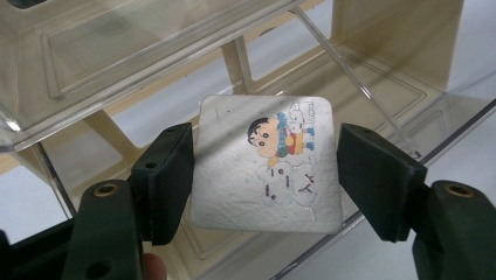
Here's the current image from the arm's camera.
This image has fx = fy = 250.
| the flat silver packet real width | 2.0in. |
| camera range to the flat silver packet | 3.5in. |
